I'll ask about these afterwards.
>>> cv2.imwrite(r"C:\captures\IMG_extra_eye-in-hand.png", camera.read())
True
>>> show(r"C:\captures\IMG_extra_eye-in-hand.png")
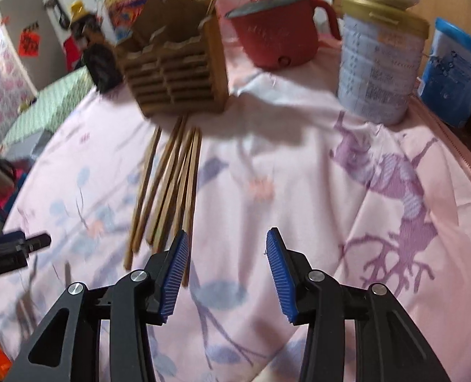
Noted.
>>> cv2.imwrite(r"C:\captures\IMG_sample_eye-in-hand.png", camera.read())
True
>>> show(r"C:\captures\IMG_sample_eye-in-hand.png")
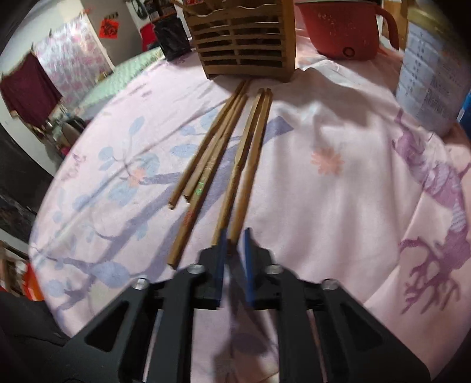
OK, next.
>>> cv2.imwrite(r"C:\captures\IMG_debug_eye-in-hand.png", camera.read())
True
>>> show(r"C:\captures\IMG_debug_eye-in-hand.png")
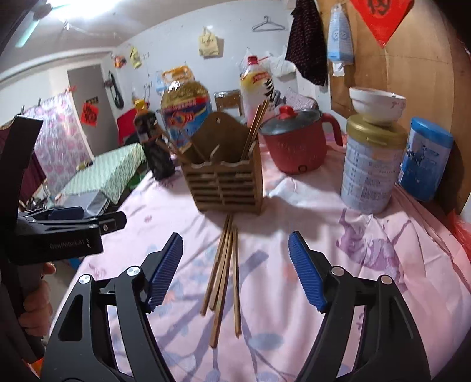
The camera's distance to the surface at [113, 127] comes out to 250.0 cm.
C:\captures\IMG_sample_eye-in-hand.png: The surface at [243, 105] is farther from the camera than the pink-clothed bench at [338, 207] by 8.1 cm.
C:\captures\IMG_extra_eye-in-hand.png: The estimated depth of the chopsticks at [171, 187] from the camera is 23.6 cm.
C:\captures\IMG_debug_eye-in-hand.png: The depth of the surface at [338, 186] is 38.0 cm.
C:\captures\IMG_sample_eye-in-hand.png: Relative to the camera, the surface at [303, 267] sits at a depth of 11.0 cm.
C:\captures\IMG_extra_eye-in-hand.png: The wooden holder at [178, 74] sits 25.4 cm from the camera.
